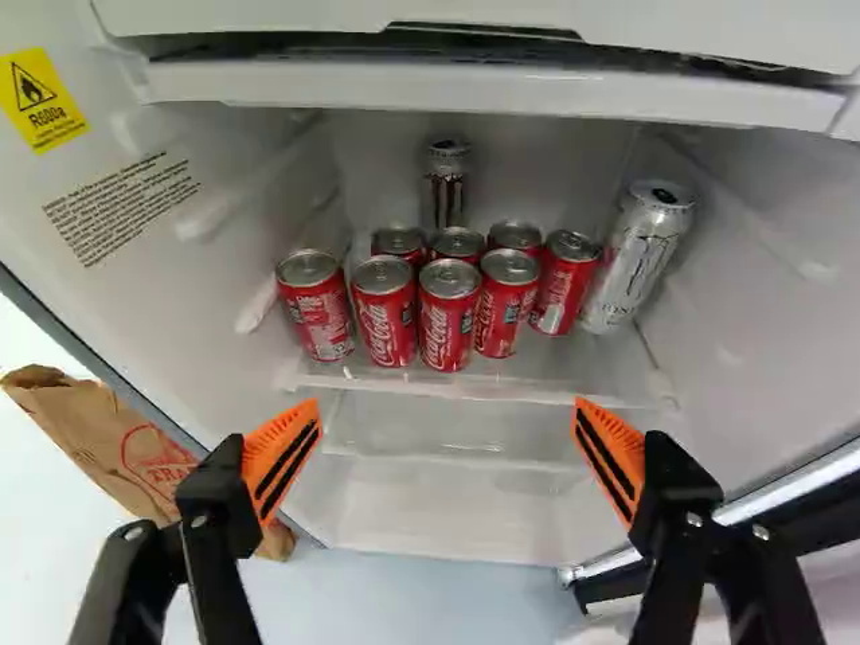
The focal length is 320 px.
The tall silver can @ <641, 257> is approximately 0.059 metres in width.
The camera is separated from the tall silver can @ <641, 257> by 0.293 metres.
Along its longest axis, the tall silver can @ <641, 257> measures 0.153 metres.
